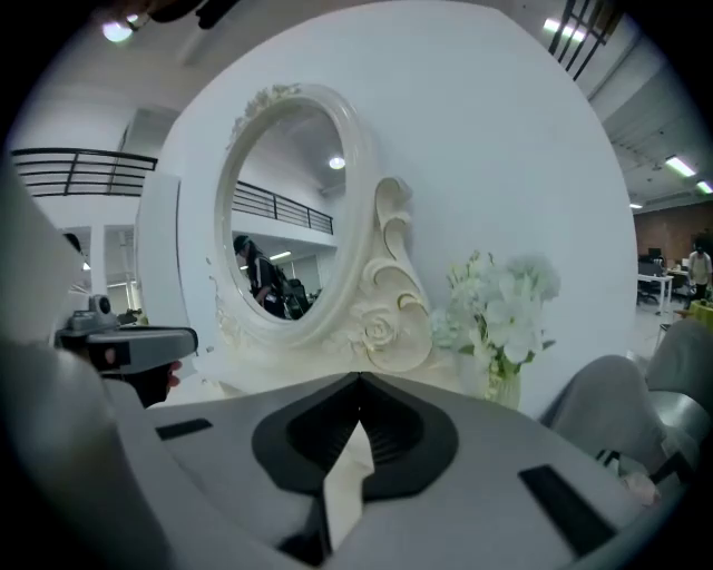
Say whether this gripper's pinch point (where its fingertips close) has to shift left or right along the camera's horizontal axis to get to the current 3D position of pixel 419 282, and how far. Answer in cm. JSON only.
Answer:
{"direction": "right", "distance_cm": 9.6}

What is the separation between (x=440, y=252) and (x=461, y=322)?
0.430ft

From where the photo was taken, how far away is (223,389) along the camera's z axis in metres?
0.35

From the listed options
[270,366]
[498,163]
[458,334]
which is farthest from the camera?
[270,366]

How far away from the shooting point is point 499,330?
0.11 metres

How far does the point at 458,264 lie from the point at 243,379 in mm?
516

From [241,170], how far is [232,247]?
0.26 m

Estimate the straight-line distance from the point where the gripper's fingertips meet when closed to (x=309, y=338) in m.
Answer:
0.24

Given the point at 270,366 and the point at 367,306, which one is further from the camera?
the point at 270,366

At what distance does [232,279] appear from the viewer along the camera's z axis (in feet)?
1.42

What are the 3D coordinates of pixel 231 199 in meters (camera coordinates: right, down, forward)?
(-0.415, -0.284, 0.427)

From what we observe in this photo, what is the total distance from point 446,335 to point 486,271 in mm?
80

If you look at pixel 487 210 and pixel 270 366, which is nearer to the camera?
pixel 487 210

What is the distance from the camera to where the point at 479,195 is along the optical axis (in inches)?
8.53

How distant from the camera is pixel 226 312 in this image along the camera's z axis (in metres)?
0.44

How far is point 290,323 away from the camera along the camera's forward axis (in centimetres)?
34.5

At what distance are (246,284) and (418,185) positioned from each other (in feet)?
1.67

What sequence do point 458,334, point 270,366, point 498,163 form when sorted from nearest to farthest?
point 458,334 < point 498,163 < point 270,366

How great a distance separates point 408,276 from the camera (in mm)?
243

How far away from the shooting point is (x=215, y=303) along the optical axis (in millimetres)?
466

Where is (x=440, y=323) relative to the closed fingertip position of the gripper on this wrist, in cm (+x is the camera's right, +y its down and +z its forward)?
(9.3, -1.5, 6.2)

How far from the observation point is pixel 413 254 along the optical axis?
0.25 metres

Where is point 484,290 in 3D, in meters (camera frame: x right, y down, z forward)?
(0.118, 0.002, 0.140)

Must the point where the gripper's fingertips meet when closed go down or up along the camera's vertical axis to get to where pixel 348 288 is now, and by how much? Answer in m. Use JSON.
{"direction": "up", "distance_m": 0.052}

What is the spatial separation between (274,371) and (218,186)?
1.856 ft

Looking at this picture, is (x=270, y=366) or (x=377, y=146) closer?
(x=377, y=146)

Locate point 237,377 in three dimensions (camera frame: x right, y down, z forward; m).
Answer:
(-0.305, 0.224, 0.336)
